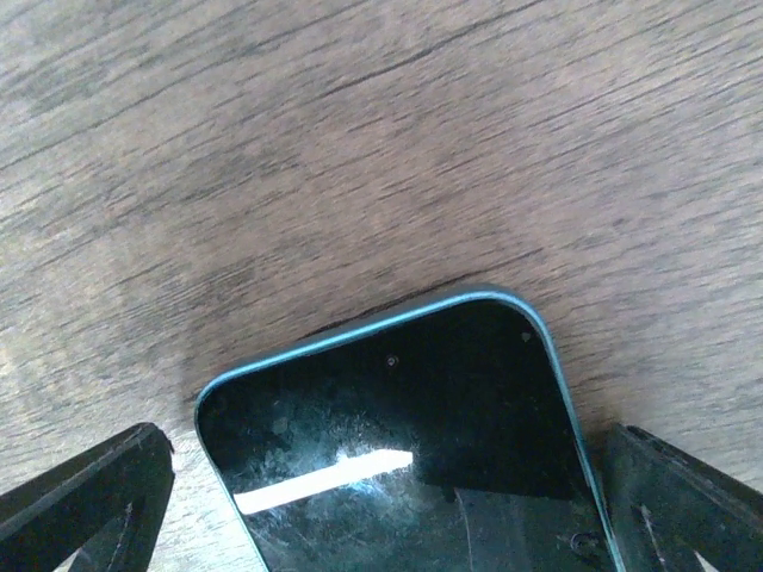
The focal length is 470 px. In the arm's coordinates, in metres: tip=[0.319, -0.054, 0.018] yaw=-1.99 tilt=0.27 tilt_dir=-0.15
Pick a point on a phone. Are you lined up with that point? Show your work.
Phone: pixel (409, 440)
Going straight down, the gripper lands at: (386, 453)
Offset right in the picture: about 0.004 m
Offset up in the picture: about 0.005 m
Picture right, in the arm's axes = (cos(yaw), sin(yaw)) = (cos(-1.99), sin(-1.99)) = (-0.407, -0.913)
Picture up, in the arm's axes = (-sin(yaw), cos(yaw)) = (0.913, -0.407)
Move = offset right * picture right + offset up * picture up = 0.004 * (-0.407, -0.913) + 0.005 * (0.913, -0.407) = (0.003, -0.006) m
Target = tip + move = (0.319, -0.054) + (0.003, -0.006) = (0.322, -0.060) m
Length of the move = sqrt(0.003^2 + (-0.006)^2) = 0.007 m
Lined up (within 0.02 m)? 0.007 < 0.02, so yes
